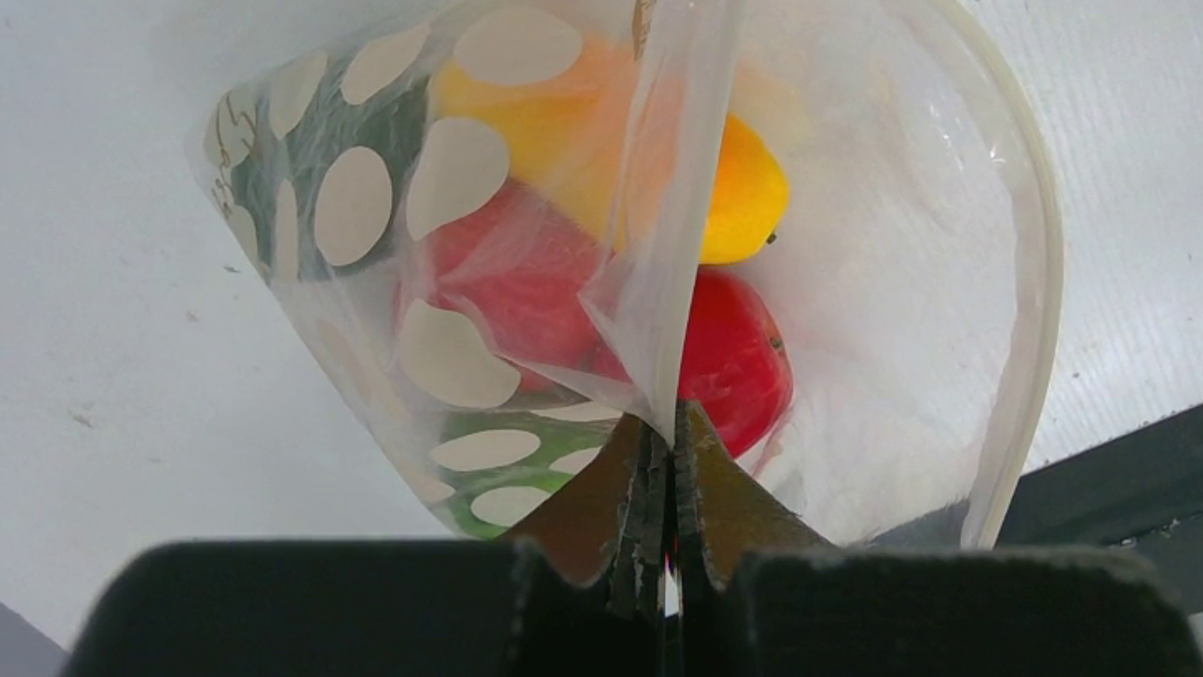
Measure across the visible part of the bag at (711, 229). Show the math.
Actual size ≈ 34.1 cm
Edges: (228, 222), (1056, 234)
Size in pixels = √((1056 − 228)² + (234 − 222)²) = 828 px
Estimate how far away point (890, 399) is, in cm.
32.5
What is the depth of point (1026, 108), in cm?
26.5
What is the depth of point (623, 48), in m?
0.247
